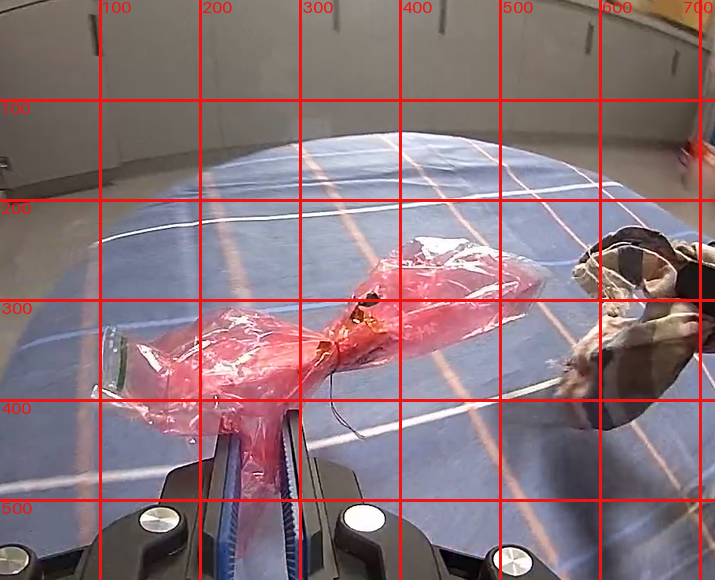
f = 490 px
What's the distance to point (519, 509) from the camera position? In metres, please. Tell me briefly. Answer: 0.193 m.
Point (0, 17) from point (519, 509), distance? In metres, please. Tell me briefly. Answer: Straight line: 1.772 m.
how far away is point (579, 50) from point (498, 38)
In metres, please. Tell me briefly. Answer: Around 0.511 m.
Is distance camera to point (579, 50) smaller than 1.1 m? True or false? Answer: False
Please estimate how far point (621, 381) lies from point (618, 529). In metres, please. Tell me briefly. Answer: It's about 0.071 m.
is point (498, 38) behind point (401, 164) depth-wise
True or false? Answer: True
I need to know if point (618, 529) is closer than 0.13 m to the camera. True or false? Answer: False
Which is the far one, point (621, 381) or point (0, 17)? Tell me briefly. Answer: Point (0, 17) is further.
